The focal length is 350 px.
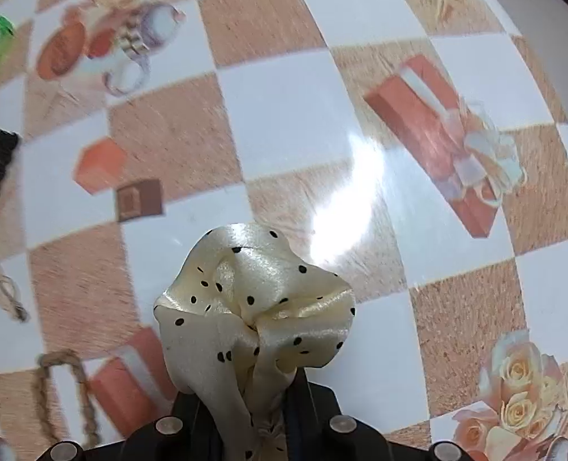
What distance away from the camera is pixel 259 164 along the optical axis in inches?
6.44

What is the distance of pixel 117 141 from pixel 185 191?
0.165 feet

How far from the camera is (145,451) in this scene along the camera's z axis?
0.06 m

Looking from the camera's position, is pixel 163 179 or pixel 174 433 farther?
pixel 163 179

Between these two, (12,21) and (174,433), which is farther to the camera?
(12,21)

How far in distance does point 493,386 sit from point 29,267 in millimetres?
258

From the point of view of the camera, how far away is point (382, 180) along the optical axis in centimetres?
16.2

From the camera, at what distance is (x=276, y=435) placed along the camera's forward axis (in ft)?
0.31

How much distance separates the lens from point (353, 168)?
0.534 ft

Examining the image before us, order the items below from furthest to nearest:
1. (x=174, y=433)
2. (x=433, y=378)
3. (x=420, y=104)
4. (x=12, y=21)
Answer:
(x=12, y=21), (x=420, y=104), (x=433, y=378), (x=174, y=433)

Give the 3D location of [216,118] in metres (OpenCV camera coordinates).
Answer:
(-0.033, -0.057, 0.168)

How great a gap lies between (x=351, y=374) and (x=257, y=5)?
0.691 feet

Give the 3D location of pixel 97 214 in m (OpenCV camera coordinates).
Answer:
(-0.094, -0.010, 0.160)

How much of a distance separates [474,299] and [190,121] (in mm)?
167

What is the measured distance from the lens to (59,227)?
0.521 ft

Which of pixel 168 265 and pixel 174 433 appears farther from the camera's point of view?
pixel 168 265

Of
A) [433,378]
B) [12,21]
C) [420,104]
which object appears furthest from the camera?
[12,21]

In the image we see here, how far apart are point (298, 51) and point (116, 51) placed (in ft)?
0.36

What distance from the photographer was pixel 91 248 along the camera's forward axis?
6.19 inches

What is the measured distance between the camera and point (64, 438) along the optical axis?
140mm

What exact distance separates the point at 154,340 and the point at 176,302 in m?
0.07

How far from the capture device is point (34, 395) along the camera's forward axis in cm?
14.3

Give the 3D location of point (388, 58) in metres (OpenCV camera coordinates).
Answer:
(0.059, -0.097, 0.173)
